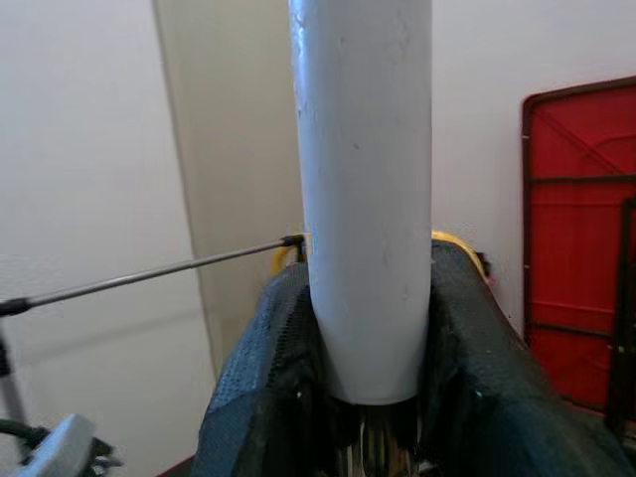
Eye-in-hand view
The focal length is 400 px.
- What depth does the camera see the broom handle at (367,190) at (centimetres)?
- Approx. 6.1 centimetres.
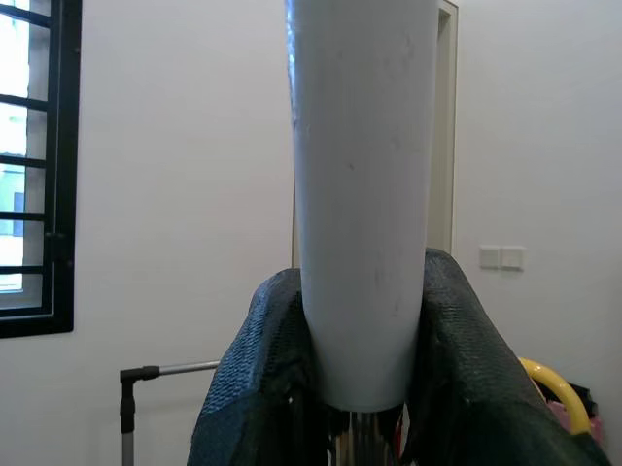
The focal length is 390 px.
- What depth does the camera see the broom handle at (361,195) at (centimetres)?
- Approx. 6.0 centimetres.
